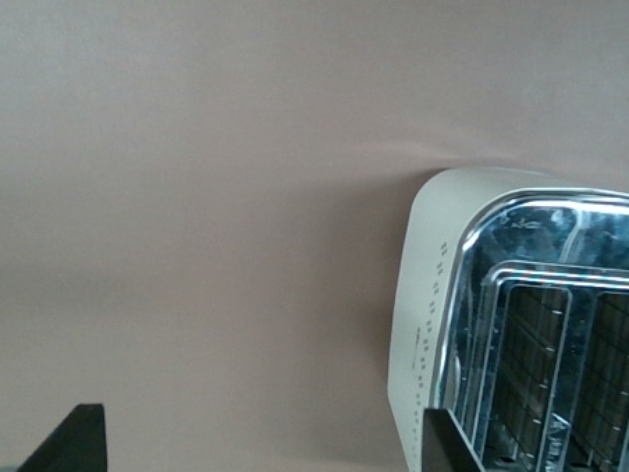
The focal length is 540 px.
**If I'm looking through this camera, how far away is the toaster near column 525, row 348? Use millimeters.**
Approx. 366 mm.

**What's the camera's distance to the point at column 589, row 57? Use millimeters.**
Approx. 461 mm.

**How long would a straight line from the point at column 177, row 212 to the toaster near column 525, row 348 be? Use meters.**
Approx. 0.307 m.

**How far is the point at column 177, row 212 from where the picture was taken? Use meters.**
Approx. 0.485 m.

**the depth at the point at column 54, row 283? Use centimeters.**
Approx. 49.8 cm.

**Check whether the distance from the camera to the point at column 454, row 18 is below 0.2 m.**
No.

